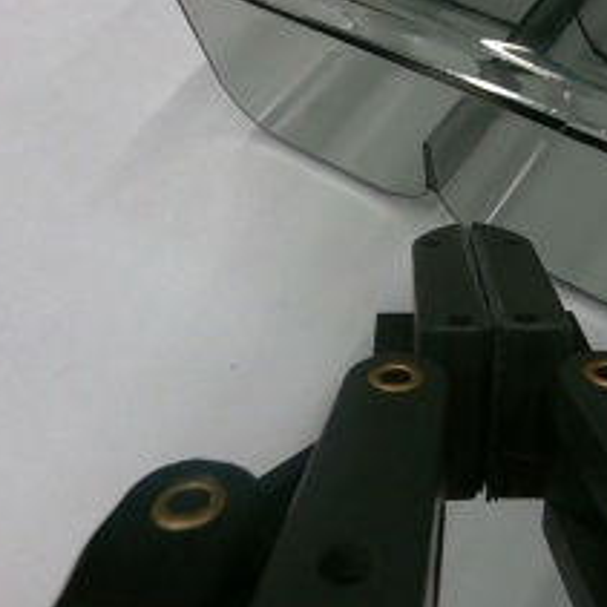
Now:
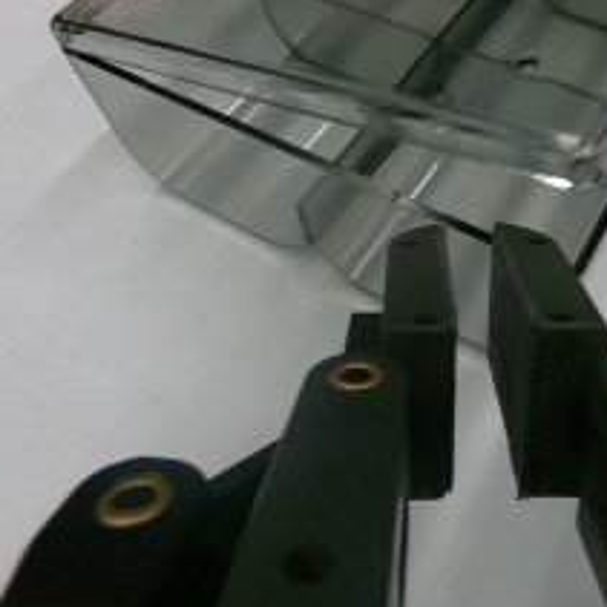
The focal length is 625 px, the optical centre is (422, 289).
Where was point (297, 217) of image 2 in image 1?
[422, 158]
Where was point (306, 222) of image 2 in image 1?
[430, 165]
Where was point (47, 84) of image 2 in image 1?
[134, 21]
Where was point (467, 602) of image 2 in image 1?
out of view
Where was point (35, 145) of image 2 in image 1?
[123, 85]
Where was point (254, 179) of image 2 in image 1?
[369, 112]
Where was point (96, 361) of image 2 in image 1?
[191, 319]
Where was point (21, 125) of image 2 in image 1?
[108, 64]
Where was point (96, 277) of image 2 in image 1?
[189, 227]
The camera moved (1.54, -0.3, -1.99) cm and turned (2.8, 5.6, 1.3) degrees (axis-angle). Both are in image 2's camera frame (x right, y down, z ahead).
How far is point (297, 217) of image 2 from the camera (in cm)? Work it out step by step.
Same point in image 1: (422, 158)
Lens distortion: small
Corrected for the turn = (422, 158) rotated by (-2.8, -5.6, -1.3) degrees = (358, 190)
Shift in x = 358 - 297 = 61 px
Pixels from centre = 358 - 422 = -64 px
Depth = (focal length · move right - pixels from centre · move ahead) / shift = (625 · 1.54 - (-64) · (-1.99)) / 61 = (962.5 - 127.36) / 61 = 835.14 / 61 = 13.7 cm
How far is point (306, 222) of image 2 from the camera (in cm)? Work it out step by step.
Same point in image 1: (430, 165)
Lens distortion: small
Corrected for the turn = (430, 165) rotated by (-2.8, -5.6, -1.3) degrees = (367, 197)
Shift in x = 367 - 306 = 61 px
Pixels from centre = 367 - 422 = -55 px
Depth = (focal length · move right - pixels from centre · move ahead) / shift = (625 · 1.54 - (-55) · (-1.99)) / 61 = (962.5 - 109.45) / 61 = 853.05 / 61 = 14.0 cm
